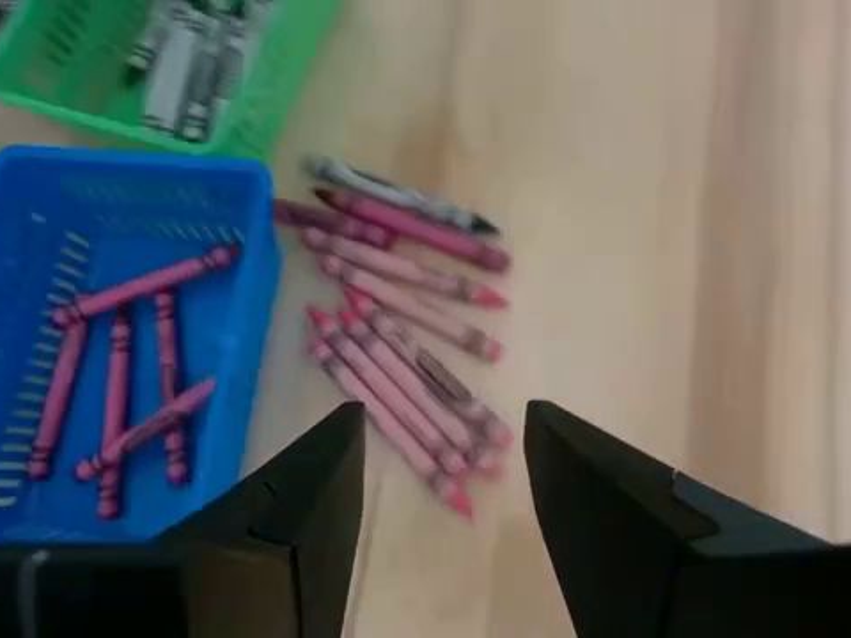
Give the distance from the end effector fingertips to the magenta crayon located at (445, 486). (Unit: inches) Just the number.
4.5
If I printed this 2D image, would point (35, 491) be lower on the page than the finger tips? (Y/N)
Y
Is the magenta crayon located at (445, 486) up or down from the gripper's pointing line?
down
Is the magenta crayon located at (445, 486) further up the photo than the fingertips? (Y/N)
N
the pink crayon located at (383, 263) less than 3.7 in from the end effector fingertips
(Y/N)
N
